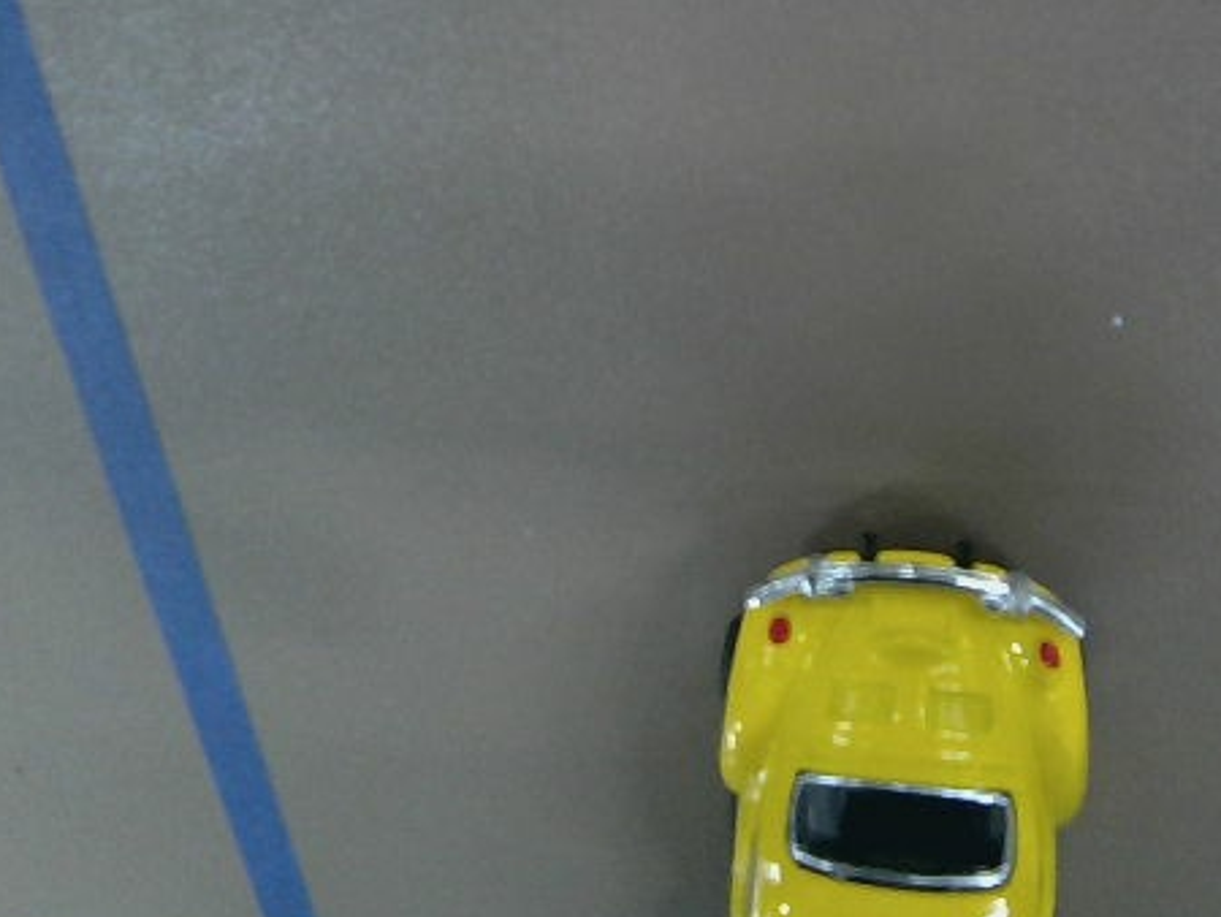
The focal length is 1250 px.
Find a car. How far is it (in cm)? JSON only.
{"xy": [904, 736], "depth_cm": 15.1}
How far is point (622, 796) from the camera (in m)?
0.204
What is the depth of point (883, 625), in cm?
15.6
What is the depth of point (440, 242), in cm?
16.3
